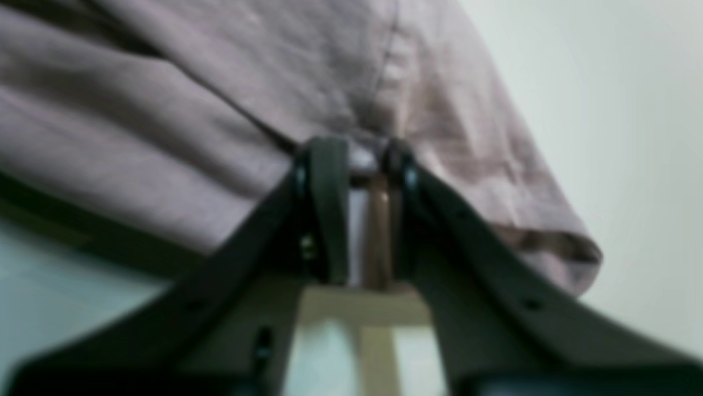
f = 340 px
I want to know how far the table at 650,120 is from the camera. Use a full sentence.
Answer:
In this image, the depth of the table at 650,120 is roughly 0.190 m.
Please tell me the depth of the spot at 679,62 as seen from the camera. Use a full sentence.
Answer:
Seen from the camera, the spot at 679,62 lies at a depth of 0.208 m.
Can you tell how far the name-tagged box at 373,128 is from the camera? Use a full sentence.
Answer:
I can't tell, because I don't see any name-tagged box.
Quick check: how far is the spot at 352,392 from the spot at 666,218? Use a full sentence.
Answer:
The straight-line distance between the spot at 352,392 and the spot at 666,218 is 0.192 m.
